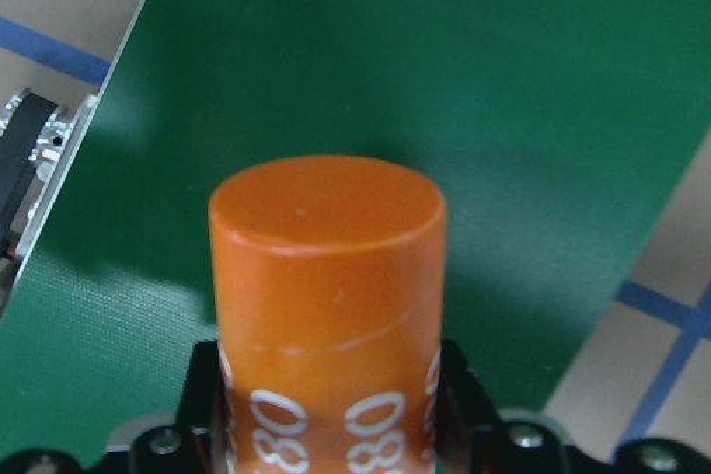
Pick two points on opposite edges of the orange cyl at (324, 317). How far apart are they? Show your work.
Real size ≈ 4.3 cm
Edge pixels: (218, 317), (441, 317)
Size in the image = 441 - 218 = 223 px
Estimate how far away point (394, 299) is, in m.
0.11
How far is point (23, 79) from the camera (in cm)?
23.4
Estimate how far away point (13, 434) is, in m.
0.18
